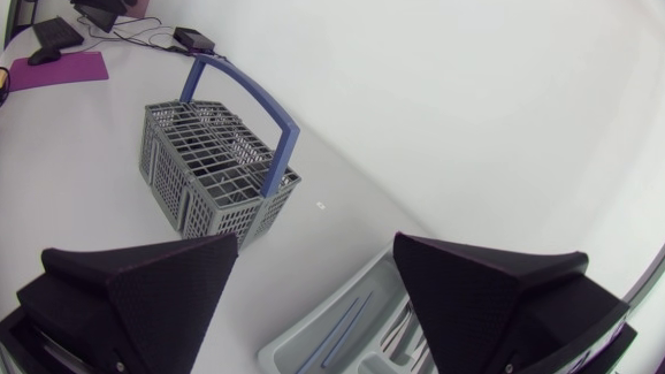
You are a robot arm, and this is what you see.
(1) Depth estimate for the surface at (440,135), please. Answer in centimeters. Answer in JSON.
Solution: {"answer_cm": 65.8}
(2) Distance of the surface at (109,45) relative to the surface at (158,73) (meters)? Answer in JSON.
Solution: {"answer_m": 0.317}
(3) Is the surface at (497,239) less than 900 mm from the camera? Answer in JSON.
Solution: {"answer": true}
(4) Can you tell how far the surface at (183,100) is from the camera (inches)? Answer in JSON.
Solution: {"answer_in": 13.3}
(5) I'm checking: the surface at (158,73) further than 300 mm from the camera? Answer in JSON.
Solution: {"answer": true}
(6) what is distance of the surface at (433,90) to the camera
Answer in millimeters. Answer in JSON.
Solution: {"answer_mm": 635}
